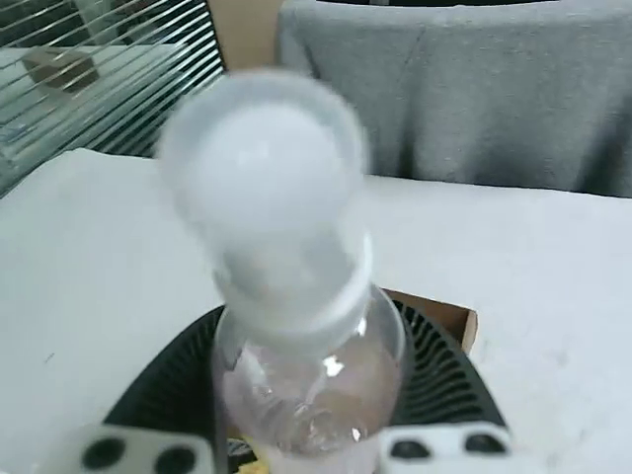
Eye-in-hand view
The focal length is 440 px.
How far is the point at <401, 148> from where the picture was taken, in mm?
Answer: 547 mm
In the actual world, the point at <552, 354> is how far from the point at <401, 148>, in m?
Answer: 0.290 m
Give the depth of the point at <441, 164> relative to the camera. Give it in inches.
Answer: 21.2 in
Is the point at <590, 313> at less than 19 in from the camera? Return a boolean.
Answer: true
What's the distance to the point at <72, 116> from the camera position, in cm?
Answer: 79.9 cm
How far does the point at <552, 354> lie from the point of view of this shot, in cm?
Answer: 36.2 cm
